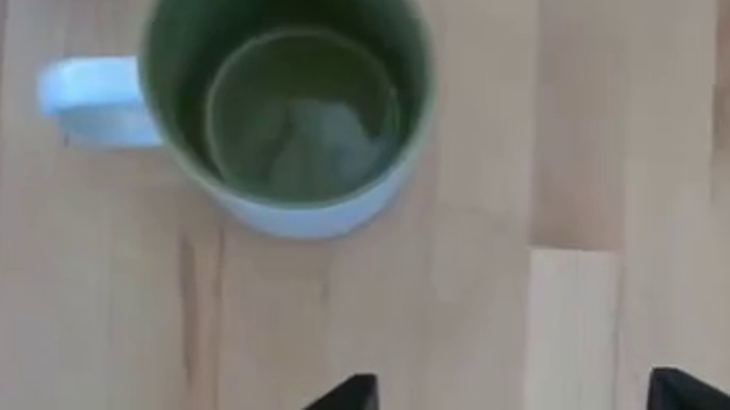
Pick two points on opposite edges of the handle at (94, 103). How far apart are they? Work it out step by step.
Physical size: about 3.5 cm
Opposite edges: (40, 103), (143, 103)
Apparent size = 143 - 40 = 103 px
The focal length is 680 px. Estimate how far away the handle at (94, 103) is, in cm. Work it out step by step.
Depth = focal length * physical size / apparent size = 680 * 3.5 / 103 = 23.1 cm
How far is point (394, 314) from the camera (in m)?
0.313
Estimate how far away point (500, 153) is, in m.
0.322
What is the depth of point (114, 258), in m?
0.292
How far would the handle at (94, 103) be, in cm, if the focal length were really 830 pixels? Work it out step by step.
Depth = focal length * physical size / apparent size = 830 * 3.5 / 103 = 28.2 cm
